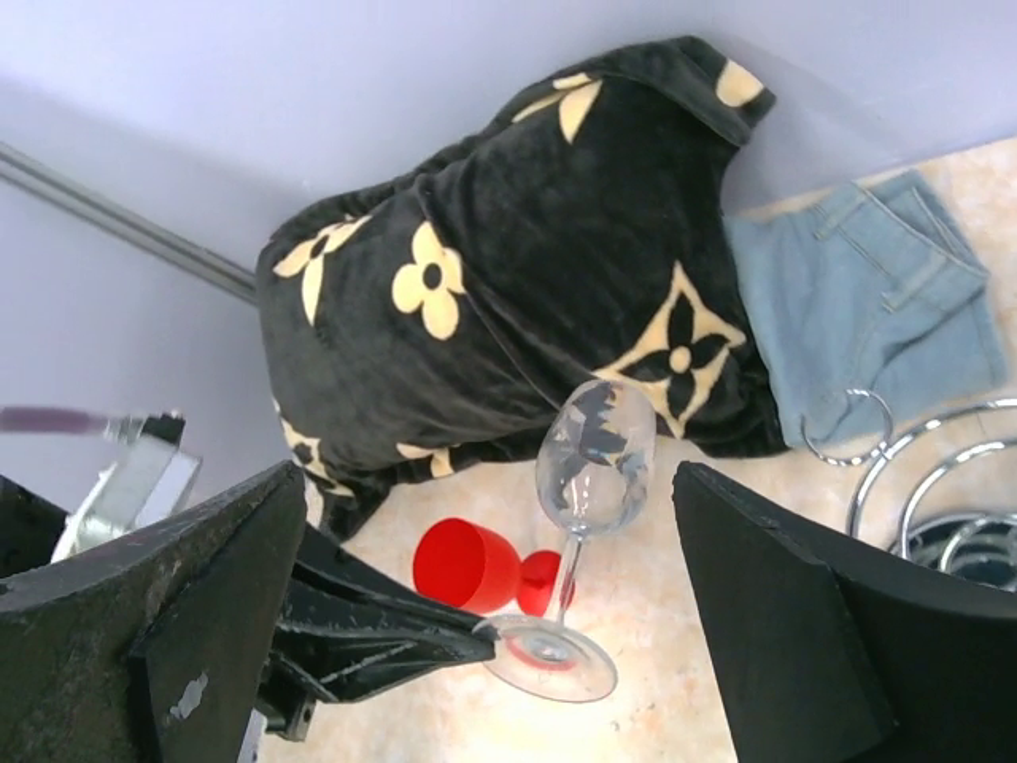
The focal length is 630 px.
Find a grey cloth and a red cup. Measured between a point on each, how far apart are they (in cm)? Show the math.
Grey cloth: at (863, 285), depth ≈ 55.6 cm
Red cup: at (464, 563), depth ≈ 53.9 cm
Offset in the image plane ≈ 43.3 cm
Depth offset = 55.6 − 53.9 = 1.7 cm
Distance = √(offset in the image plane² + depth offset²) = √(43.3² + 1.7²) = 43.3 cm
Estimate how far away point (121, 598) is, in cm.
7.6
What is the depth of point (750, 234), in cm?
58.2
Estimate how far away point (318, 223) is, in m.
0.756
